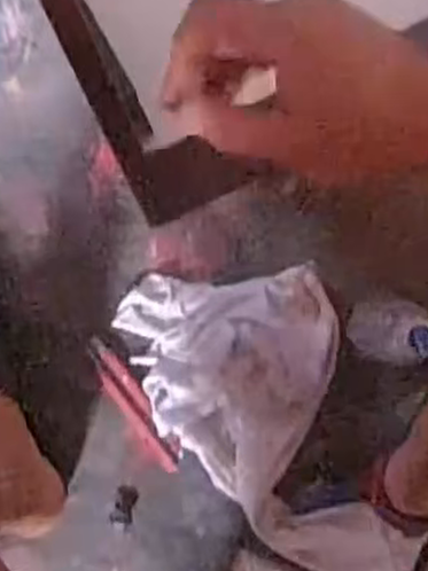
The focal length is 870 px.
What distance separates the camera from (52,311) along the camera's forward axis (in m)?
0.877

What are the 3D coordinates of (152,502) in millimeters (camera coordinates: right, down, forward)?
(-64, 223, 875)

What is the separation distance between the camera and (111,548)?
87.6 centimetres

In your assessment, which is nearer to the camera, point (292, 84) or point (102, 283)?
point (292, 84)

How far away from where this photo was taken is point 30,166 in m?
0.872

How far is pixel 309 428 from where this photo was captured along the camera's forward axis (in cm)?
86.8

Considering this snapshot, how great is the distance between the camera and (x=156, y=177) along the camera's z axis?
571mm

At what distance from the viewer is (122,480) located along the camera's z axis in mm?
874

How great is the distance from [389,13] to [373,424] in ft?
1.256

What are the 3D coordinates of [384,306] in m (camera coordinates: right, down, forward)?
(0.169, 0.021, 0.856)

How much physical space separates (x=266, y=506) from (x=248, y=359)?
157 millimetres

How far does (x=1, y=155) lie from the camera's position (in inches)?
34.31

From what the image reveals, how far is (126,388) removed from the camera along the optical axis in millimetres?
868

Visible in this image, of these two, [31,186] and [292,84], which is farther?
[31,186]

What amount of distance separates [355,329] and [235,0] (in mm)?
485

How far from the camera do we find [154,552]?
87.7 cm

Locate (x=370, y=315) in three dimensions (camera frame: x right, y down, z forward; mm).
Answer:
(155, 31, 861)

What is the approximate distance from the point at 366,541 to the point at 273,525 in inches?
3.74

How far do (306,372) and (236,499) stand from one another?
149 mm

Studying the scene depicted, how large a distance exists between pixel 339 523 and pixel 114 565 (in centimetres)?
23.6
